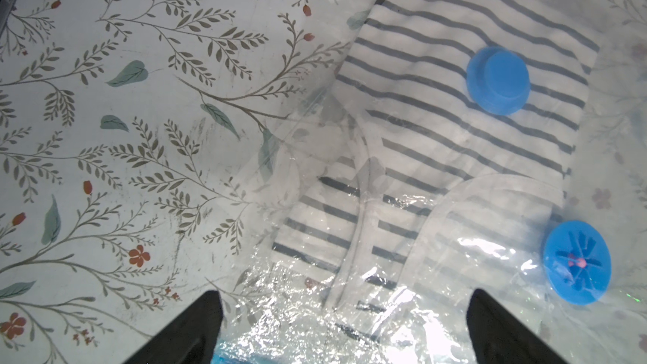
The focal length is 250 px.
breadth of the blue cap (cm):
5.2
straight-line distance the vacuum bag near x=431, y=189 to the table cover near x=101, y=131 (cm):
26.4
